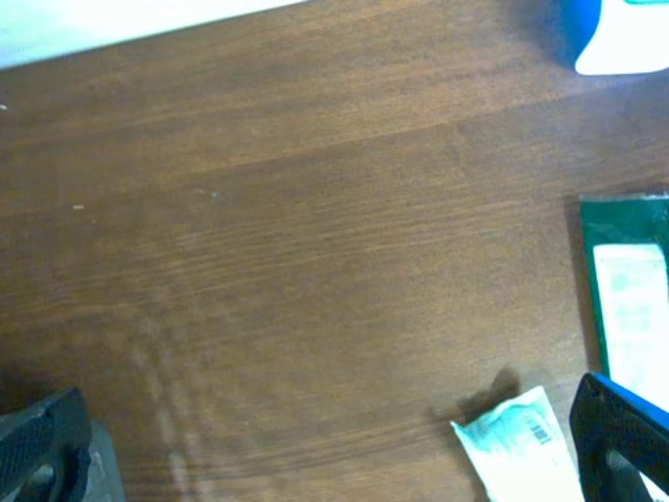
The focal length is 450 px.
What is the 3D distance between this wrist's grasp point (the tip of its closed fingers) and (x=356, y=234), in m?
0.310

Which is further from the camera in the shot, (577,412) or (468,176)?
(468,176)

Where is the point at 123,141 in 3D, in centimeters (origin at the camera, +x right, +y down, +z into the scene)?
(-19.8, -10.3, 41.5)

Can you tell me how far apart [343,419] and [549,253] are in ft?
0.743

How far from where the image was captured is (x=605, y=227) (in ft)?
1.278

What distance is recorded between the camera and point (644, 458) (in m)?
0.071

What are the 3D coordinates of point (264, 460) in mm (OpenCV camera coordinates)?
(-59, 176, 376)

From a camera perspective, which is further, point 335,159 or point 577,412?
point 335,159

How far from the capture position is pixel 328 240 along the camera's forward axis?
40.0cm

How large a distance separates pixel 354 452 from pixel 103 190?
0.323 metres

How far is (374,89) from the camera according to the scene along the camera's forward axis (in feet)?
1.371

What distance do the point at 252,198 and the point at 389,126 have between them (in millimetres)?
140

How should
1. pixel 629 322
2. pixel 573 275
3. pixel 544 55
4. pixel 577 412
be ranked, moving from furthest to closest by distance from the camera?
pixel 544 55
pixel 573 275
pixel 629 322
pixel 577 412

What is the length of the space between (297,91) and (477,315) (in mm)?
258

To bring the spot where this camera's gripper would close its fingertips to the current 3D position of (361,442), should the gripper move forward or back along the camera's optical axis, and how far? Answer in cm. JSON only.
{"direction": "forward", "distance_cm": 28.2}

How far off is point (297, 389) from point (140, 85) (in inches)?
12.50

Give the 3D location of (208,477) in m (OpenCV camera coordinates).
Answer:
(-0.106, 0.191, 0.375)

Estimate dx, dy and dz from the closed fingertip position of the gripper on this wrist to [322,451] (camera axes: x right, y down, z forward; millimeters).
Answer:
(-6, 133, 281)

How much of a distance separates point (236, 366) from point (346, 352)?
0.095 metres

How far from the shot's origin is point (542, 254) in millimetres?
395

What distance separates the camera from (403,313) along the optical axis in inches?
15.38

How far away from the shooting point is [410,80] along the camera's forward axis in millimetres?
418

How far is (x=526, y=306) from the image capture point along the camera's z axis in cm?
39.0

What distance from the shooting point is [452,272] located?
1.295 ft

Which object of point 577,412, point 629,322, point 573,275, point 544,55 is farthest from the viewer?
point 544,55

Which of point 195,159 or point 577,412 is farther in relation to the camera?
point 195,159

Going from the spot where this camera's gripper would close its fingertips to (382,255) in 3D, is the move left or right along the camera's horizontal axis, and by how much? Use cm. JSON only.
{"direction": "right", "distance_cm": 4.6}
